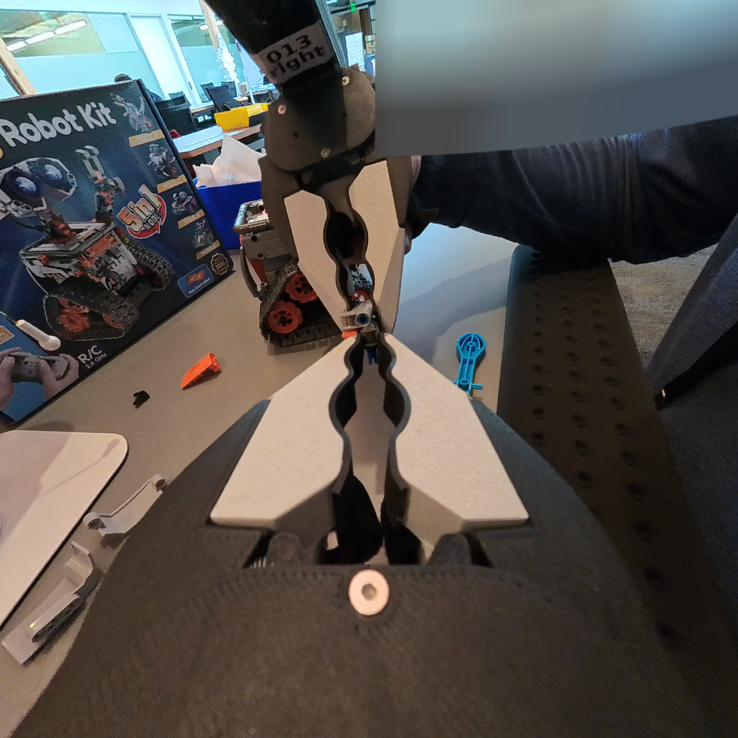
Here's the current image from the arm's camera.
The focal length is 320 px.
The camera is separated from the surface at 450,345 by 12 inches.
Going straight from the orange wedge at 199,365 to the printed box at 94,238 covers 7 inches.
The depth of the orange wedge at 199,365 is 13 inches.
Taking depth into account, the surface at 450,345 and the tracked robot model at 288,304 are 7 inches apart.
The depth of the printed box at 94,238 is 13 inches.
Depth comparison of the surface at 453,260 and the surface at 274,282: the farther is the surface at 453,260.
